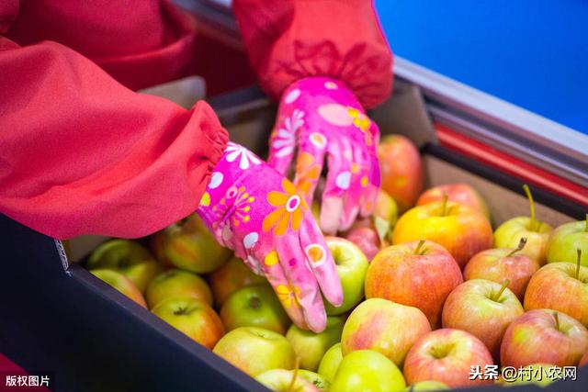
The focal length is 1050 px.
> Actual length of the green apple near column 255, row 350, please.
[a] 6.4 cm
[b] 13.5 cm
[a] 6.4 cm
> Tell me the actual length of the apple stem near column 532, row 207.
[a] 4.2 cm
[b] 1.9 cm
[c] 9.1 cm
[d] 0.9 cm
[a] 4.2 cm
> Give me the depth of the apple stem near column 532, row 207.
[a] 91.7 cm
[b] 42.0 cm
[a] 91.7 cm
